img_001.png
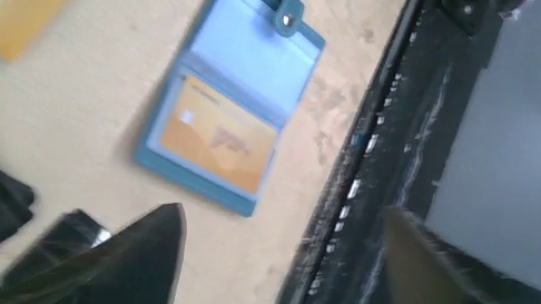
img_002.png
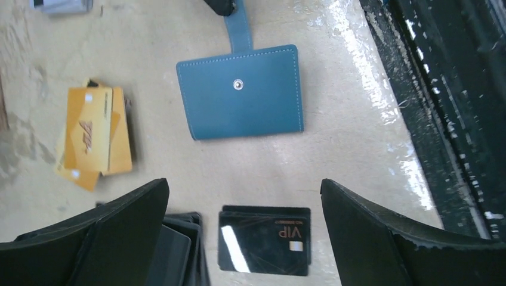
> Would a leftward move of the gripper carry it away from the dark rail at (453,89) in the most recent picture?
Yes.
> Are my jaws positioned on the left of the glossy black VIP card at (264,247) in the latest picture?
Yes.
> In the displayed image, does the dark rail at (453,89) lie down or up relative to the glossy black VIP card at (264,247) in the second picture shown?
up
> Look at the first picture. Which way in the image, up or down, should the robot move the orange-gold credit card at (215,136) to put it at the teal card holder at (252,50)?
up
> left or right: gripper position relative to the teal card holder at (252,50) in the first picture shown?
right
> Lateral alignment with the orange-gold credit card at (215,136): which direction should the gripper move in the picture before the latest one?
left
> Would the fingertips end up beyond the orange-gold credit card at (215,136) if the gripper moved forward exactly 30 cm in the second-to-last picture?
Yes.
